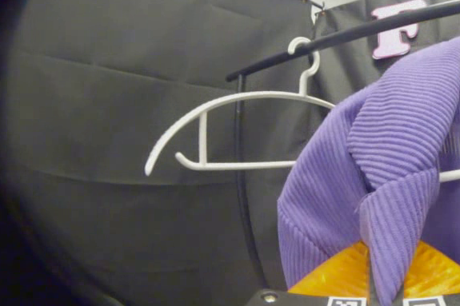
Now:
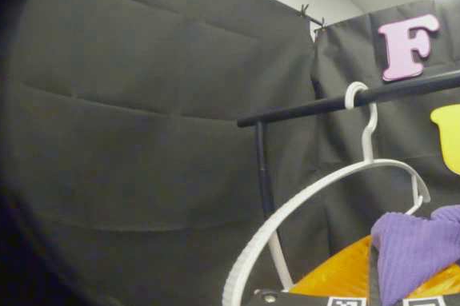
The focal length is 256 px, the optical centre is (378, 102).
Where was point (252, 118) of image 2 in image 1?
[235, 72]
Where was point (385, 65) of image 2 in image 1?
[375, 45]
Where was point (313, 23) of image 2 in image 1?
[314, 7]
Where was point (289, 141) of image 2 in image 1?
[282, 112]
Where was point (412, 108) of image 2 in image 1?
hidden
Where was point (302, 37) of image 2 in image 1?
[303, 18]
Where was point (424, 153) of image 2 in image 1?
hidden
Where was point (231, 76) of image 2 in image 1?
[233, 52]
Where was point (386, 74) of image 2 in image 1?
[376, 53]
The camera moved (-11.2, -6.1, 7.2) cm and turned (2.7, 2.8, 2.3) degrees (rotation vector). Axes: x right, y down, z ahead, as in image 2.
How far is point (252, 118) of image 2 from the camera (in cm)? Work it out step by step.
In image 1: (235, 72)
Lens distortion: too large to triangulate
Depth ≈ 35.9 cm
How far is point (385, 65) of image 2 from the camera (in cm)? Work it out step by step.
In image 1: (375, 45)
Lens distortion: too large to triangulate
Depth ≈ 110.4 cm
